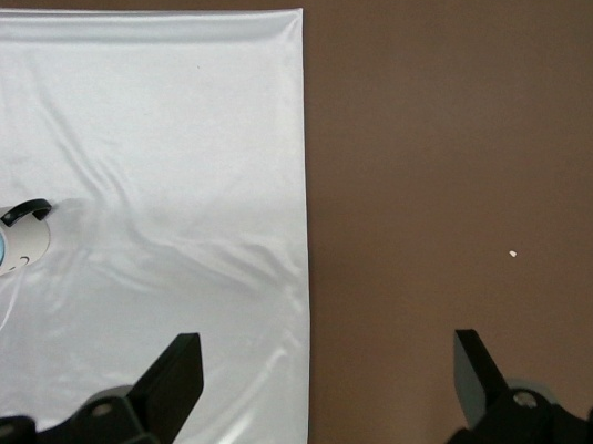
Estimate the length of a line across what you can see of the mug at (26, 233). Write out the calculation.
True span ≈ 8.6 cm
Edge pixels: (26, 202), (26, 265)
Span in the image = 265 - 202 = 63 px
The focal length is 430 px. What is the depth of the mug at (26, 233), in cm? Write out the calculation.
Distance from the camera = focal length × true span / span in the image = 430 × 8.6 / 63 = 58.7 cm
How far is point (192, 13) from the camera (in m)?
0.60
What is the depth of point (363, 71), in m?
0.61
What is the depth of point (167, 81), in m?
0.60
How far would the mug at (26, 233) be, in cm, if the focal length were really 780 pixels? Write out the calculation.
Distance from the camera = focal length × true span / span in the image = 780 × 8.6 / 63 = 106.5 cm
